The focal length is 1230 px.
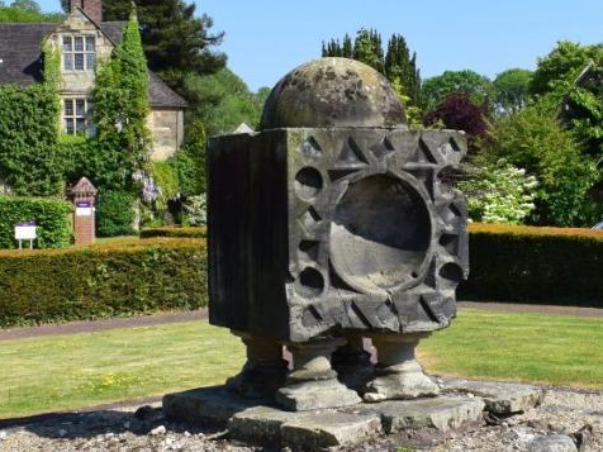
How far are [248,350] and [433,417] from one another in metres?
1.89

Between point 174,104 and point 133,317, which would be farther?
point 174,104

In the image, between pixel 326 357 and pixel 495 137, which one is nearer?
pixel 326 357

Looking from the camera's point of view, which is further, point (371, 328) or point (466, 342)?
point (466, 342)

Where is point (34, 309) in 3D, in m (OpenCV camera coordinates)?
(-4.95, 1.55, 23.20)

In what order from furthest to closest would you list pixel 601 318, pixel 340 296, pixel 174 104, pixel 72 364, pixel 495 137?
pixel 174 104, pixel 495 137, pixel 601 318, pixel 72 364, pixel 340 296

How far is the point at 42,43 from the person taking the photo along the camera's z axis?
52.5 meters

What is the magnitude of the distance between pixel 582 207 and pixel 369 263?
2573 centimetres

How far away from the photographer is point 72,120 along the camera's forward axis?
173 ft

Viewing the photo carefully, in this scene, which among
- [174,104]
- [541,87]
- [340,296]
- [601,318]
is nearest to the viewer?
[340,296]

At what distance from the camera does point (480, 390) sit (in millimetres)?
11406

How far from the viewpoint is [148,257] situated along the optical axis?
2461 cm

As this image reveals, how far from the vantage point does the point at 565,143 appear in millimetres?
36684

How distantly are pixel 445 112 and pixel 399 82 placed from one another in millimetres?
4352

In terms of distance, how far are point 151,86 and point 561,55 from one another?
2231 centimetres

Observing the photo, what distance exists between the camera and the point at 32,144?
169 feet

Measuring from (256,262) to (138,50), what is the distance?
4103cm

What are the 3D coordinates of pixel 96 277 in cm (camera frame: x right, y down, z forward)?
(-394, 99, 2401)

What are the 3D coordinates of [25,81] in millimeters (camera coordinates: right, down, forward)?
(-11594, -6106, 52305)

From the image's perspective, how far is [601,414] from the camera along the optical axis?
1169 centimetres

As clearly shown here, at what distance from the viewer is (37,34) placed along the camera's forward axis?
54264 mm

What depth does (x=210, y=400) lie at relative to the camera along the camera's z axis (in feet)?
36.3

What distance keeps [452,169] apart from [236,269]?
2256 mm
